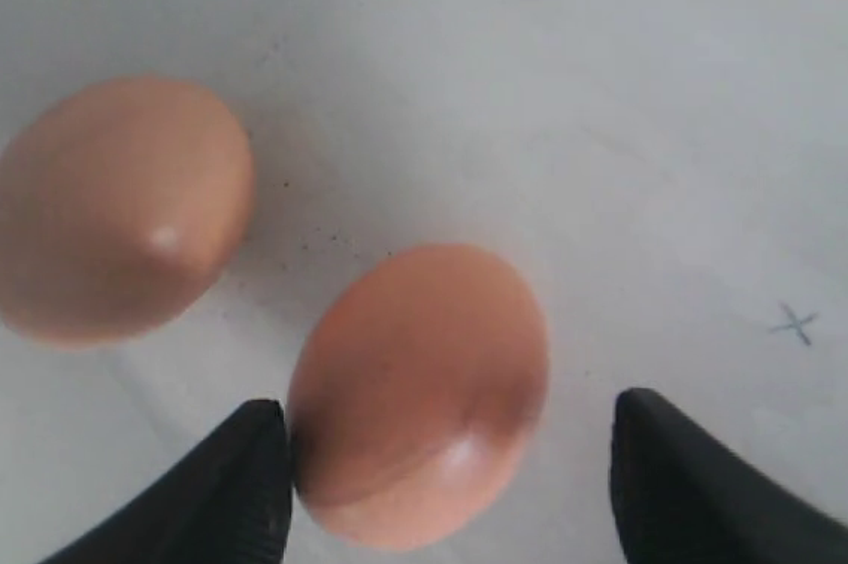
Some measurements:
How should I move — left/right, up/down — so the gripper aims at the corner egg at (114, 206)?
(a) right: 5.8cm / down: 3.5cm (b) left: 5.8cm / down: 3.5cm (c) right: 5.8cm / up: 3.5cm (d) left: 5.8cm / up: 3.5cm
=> d
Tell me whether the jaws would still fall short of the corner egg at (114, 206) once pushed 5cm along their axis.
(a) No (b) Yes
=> a
